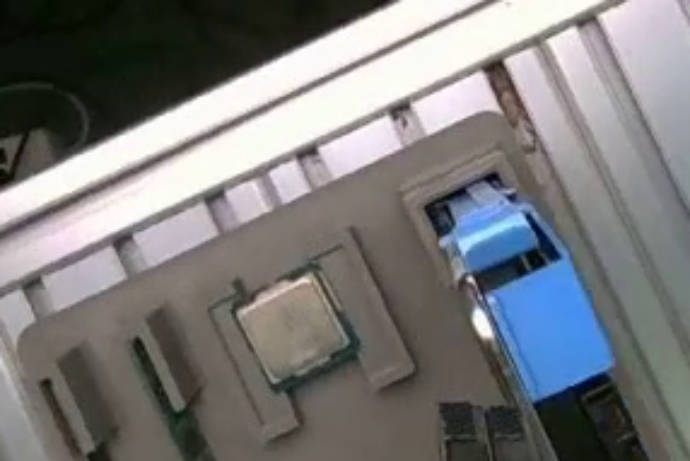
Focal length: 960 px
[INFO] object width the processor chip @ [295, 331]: 3.4 cm
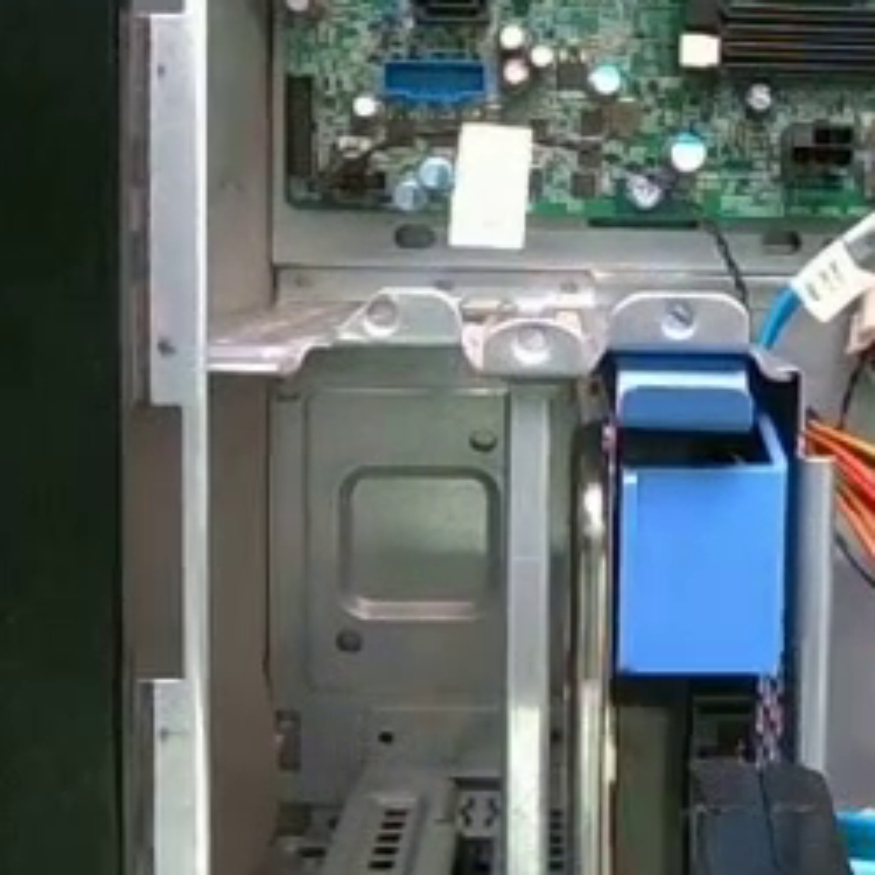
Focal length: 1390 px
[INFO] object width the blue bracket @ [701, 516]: 2.2 cm
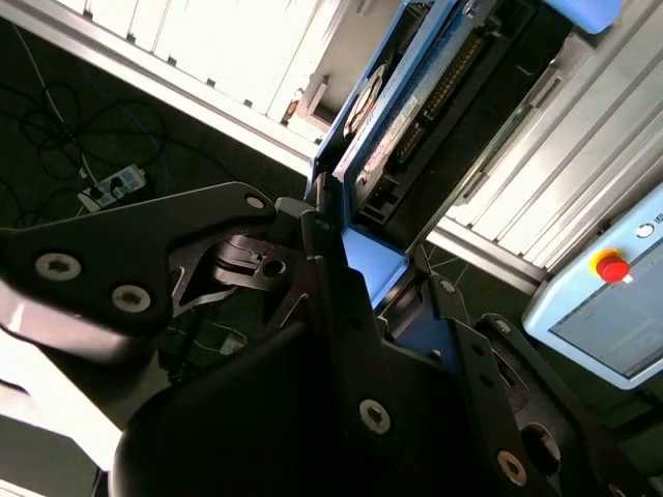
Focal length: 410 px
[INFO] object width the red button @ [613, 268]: 3.0 cm
